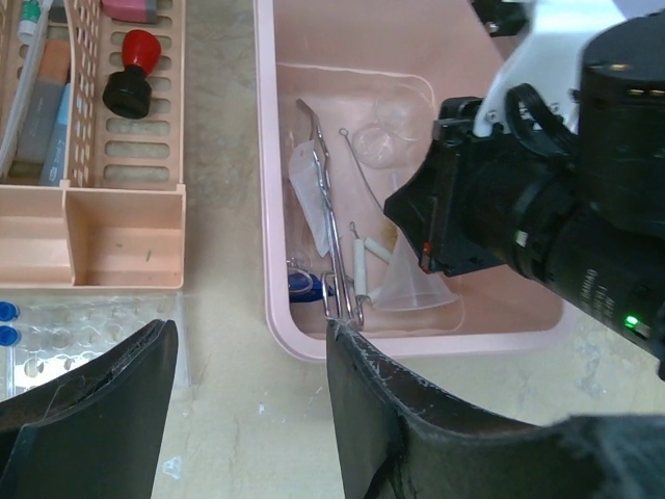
Query: Swinging the camera left or right: which one points it more at the blue cap near (5, 312)?
Result: Left
Query: Should a stitched panorama frame go on the left or right edge to reveal more space on the blue cap near (5, 312)'s side of the gripper?
Result: Left
